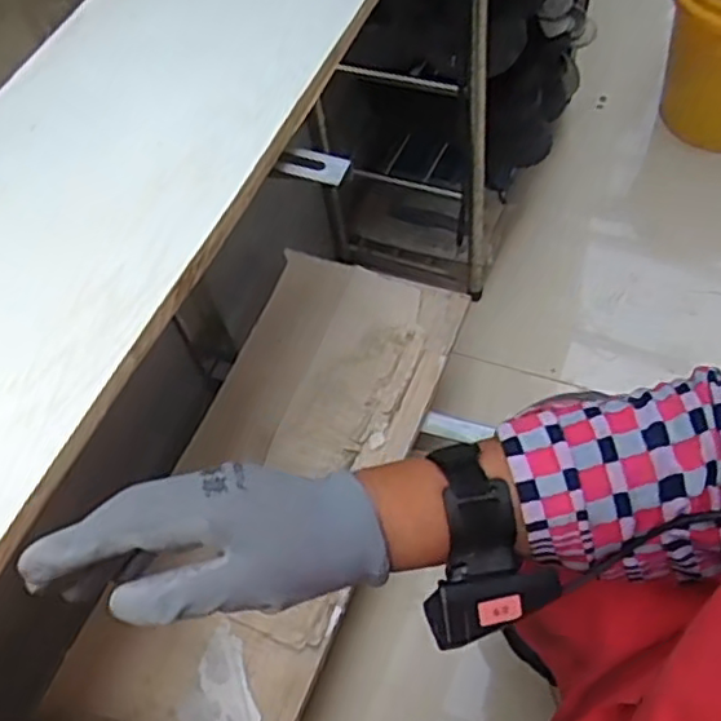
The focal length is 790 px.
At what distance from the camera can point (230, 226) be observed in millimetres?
553

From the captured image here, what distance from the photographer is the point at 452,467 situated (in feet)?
1.351

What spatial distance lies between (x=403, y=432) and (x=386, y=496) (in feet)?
1.560

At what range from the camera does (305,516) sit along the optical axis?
0.384 m

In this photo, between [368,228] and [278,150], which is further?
[368,228]

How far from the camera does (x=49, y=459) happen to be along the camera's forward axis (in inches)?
18.23

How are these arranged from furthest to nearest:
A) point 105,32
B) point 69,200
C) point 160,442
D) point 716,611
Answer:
point 160,442, point 105,32, point 69,200, point 716,611

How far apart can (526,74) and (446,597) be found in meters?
0.759

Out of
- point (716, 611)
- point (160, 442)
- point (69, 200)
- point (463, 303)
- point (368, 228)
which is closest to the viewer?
point (716, 611)

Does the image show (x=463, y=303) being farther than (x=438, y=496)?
Yes

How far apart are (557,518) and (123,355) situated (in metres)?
0.278

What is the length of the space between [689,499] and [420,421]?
50.6 centimetres

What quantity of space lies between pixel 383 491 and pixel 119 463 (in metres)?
0.695

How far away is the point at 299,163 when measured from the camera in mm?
616

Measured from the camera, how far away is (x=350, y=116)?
3.554 feet

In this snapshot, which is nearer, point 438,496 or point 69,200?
point 438,496

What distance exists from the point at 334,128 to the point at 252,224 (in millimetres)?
184

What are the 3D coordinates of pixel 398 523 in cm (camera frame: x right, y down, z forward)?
(2.0, 8.3, 39.8)

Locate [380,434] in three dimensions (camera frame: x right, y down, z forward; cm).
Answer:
(2.3, 8.3, 87.5)

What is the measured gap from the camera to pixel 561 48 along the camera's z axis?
1067 millimetres

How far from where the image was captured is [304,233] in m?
1.122

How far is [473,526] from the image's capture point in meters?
0.410

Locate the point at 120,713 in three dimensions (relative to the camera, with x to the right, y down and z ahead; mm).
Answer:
(-223, 330, 738)
